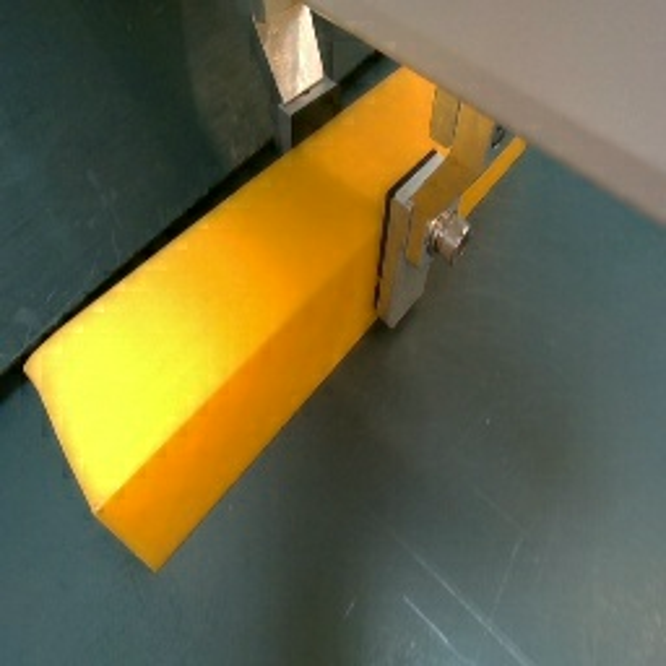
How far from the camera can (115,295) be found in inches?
3.93

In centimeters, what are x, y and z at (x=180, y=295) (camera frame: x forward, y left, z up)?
(10.1, 3.6, 0.8)

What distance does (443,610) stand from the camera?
10.5 cm

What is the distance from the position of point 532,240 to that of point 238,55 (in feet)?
0.44

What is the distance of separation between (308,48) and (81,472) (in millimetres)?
108

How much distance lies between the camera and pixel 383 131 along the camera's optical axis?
133mm

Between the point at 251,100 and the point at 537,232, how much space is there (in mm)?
128

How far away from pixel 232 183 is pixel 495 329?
4.54 inches

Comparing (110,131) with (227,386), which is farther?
(110,131)

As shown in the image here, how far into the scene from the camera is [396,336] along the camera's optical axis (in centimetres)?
14.4

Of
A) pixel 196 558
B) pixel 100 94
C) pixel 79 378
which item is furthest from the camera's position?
pixel 100 94

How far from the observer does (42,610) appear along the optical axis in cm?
10.4

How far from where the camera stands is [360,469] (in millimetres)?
122

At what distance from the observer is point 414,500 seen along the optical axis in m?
0.12

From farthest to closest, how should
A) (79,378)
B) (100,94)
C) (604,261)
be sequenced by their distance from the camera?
(604,261), (100,94), (79,378)

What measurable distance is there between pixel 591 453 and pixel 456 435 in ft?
0.14

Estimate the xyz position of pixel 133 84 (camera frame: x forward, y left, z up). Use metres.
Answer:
(0.146, 0.069, 0.068)

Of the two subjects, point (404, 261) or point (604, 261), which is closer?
point (404, 261)

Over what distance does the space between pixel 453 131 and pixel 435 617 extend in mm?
92

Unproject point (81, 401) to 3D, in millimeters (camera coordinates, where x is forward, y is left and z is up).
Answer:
(87, 52, -11)

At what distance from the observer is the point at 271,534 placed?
0.11 m

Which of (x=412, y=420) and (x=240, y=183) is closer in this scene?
(x=412, y=420)

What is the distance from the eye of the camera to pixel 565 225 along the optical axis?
6.75 inches
